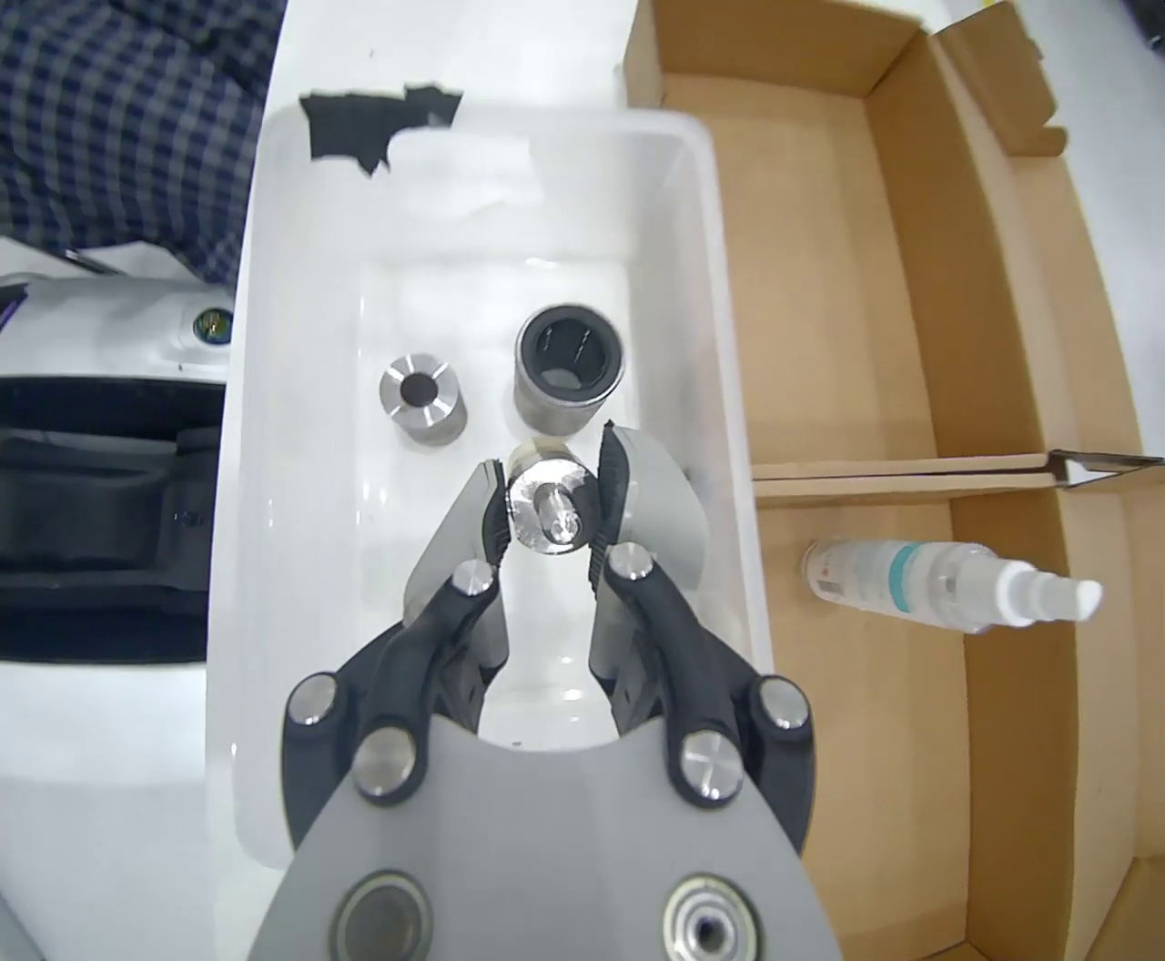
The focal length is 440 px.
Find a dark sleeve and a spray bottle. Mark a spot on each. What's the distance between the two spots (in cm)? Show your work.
Dark sleeve: pixel (571, 368), depth ~ 23.3 cm
Spray bottle: pixel (919, 582), depth ~ 18.5 cm
Difference in the image plane ~ 18.8 cm
Depth difference = 23.3 - 18.5 = 4.8 cm
Straight-line distance = sqrt(difference in the image plane**2 + depth difference**2) = sqrt(18.8**2 + 4.8**2) = 19.4 cm
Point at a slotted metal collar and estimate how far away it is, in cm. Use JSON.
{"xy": [420, 395], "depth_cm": 21.0}
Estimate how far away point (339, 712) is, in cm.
6.7
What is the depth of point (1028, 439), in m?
0.232
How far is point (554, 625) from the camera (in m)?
0.247
